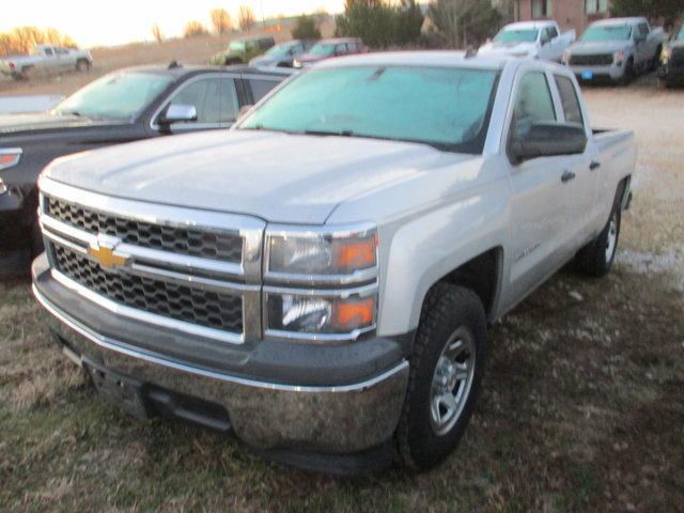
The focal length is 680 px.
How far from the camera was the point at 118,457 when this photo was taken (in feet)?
9.92

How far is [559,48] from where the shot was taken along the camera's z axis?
24.7 m

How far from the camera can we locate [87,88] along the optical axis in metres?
6.68

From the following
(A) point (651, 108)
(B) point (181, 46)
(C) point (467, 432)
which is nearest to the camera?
(C) point (467, 432)

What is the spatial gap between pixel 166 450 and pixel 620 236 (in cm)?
517

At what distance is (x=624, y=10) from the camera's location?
96.3 ft

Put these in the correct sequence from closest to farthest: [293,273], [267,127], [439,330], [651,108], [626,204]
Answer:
[293,273], [439,330], [267,127], [626,204], [651,108]

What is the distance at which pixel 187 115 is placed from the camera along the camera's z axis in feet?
18.1

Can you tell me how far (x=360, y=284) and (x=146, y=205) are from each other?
851mm

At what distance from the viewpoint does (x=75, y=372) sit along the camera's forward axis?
3738 mm

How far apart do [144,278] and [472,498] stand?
160 centimetres

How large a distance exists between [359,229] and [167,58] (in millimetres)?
48798

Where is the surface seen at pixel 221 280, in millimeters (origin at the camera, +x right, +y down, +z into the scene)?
(-417, 83, 2373)

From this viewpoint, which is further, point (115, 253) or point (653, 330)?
point (653, 330)

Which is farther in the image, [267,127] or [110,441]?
[267,127]

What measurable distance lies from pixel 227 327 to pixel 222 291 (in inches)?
6.2

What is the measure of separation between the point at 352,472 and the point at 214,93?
474 cm

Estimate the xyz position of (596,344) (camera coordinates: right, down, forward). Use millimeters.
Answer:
(1616, 559, 4336)

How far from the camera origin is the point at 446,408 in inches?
121

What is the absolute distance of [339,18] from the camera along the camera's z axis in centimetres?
3966

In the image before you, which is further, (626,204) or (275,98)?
(626,204)

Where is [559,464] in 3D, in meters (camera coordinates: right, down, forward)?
(0.97, 0.93, 3.07)

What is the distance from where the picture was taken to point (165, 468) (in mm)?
2955
